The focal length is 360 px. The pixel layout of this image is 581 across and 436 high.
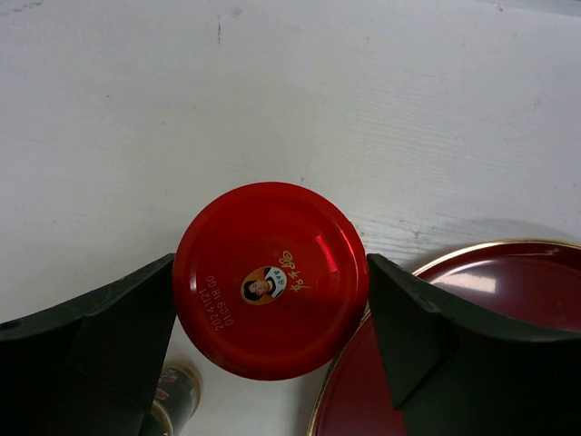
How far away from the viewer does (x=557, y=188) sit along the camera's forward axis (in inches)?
10.41

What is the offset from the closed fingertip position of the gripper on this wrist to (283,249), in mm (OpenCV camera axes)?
(5, -8, -32)

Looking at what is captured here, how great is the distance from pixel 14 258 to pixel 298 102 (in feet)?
0.765

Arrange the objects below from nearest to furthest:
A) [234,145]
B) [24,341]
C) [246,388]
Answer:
[24,341] → [246,388] → [234,145]

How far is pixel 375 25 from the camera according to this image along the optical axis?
278 mm

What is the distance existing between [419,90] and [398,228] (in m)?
0.109

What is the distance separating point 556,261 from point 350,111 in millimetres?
181

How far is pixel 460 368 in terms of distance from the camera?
0.069m

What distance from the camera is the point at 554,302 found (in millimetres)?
249

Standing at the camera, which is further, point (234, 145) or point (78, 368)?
point (234, 145)

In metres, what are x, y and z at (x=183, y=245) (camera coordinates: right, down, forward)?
(-0.034, 0.008, 0.119)

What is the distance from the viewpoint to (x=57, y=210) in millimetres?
253

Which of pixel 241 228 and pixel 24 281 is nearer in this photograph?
pixel 241 228

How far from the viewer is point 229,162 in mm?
260

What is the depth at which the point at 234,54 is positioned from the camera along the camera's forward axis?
27.2cm

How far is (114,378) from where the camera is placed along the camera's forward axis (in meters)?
0.088

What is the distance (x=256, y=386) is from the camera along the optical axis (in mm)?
240

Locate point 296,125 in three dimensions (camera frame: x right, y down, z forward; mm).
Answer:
(9, -73, 265)

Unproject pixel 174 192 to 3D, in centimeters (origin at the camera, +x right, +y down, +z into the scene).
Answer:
(-7.9, -2.2, 25.6)

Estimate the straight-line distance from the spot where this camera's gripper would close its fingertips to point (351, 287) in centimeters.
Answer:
4.2

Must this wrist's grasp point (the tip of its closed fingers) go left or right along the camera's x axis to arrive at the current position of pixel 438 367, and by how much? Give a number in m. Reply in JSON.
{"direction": "right", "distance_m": 0.039}

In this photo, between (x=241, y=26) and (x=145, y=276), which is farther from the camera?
(x=241, y=26)

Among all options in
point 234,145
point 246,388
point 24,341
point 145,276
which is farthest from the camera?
point 234,145

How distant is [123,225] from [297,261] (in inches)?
7.10

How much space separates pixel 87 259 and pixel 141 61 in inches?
6.06

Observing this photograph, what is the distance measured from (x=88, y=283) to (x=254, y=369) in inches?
7.25

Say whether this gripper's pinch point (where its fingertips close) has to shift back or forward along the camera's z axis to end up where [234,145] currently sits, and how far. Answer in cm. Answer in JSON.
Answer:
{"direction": "forward", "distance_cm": 11.2}
